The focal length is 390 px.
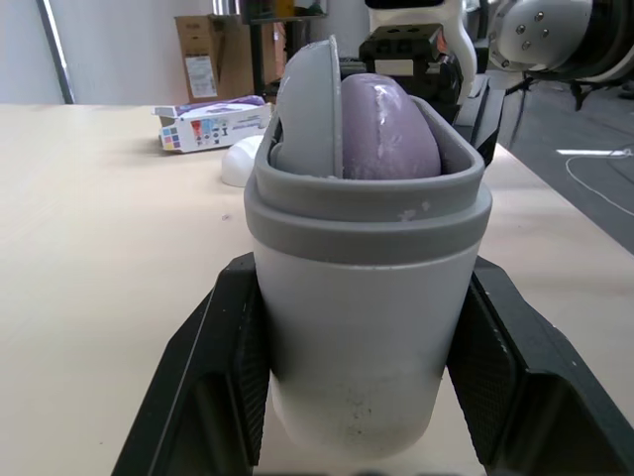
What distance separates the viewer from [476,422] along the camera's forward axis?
7.0 cm

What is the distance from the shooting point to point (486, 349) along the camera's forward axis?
66 millimetres

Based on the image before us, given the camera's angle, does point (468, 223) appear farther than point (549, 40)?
No

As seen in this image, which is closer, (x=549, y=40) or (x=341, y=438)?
(x=341, y=438)

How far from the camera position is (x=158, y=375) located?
2.37 inches

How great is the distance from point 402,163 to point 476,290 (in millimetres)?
28

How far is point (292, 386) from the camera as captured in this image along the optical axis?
79 millimetres

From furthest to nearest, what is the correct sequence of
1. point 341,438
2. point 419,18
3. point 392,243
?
point 419,18 → point 341,438 → point 392,243

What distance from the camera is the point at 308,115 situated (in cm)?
6.8

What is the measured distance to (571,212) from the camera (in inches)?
10.20

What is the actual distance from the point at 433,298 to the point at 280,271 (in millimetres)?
26

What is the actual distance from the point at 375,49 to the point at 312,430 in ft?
0.54

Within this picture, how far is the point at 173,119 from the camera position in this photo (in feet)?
1.26

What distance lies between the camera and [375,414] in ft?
0.25

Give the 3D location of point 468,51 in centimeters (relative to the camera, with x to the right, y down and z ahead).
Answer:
(7.7, -9.8, 19.7)

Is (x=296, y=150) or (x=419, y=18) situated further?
(x=419, y=18)

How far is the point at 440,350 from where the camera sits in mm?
74

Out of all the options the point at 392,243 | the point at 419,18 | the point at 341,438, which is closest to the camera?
the point at 392,243

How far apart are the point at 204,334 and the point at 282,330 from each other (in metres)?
0.01

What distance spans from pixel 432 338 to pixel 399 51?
15.1cm

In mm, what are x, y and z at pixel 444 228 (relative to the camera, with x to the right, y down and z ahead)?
(19, -2, 59)

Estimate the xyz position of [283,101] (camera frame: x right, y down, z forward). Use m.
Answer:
(-0.007, -0.025, 0.070)

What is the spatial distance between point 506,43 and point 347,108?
0.23 meters
